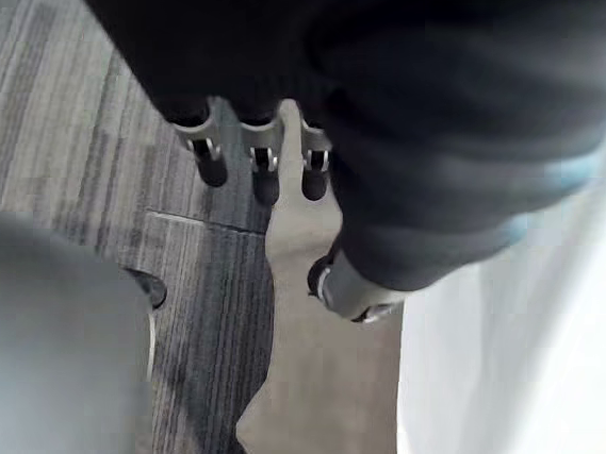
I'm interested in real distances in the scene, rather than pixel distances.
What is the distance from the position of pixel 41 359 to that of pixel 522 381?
204 millimetres

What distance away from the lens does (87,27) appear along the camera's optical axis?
1.860 ft

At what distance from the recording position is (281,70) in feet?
0.21

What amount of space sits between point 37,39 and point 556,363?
762mm

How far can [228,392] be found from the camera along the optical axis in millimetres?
530

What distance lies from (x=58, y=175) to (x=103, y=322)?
0.46 meters

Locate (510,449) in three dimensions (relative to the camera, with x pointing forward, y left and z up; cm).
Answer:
(14.6, -9.6, -10.3)

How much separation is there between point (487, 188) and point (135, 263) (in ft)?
1.82

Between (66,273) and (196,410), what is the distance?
454 millimetres

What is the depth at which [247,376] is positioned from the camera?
55.0 cm

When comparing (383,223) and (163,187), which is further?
(163,187)

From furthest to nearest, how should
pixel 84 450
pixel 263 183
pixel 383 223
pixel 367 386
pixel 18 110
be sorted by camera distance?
pixel 18 110 → pixel 367 386 → pixel 263 183 → pixel 84 450 → pixel 383 223

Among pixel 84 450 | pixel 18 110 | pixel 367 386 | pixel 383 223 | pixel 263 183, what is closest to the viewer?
pixel 383 223

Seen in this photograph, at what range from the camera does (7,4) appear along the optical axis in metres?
0.52

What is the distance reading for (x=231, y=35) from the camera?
2.35 inches

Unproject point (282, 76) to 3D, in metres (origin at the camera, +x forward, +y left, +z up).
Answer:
(0.066, 0.004, 0.030)

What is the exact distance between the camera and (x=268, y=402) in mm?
354

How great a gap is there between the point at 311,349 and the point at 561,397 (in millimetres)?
211

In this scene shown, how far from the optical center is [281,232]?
42.1 centimetres

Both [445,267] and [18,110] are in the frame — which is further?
[18,110]

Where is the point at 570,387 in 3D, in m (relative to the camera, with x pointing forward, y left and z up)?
(0.140, -0.117, -0.071)

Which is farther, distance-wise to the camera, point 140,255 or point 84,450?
point 140,255

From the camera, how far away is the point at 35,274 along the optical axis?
0.419 ft
